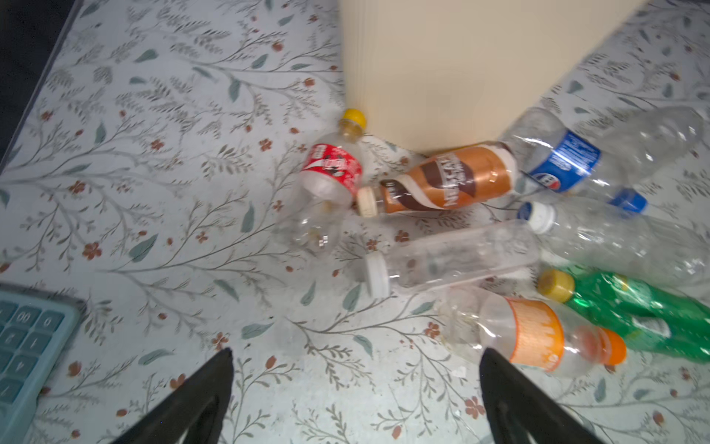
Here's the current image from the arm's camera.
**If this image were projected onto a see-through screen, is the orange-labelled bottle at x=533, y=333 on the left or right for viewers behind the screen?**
left

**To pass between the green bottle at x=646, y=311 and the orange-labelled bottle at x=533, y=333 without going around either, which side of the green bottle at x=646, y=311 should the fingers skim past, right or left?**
left

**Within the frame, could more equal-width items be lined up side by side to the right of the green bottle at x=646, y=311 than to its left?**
no

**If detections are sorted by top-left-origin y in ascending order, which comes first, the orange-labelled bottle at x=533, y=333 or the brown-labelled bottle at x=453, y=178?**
the brown-labelled bottle

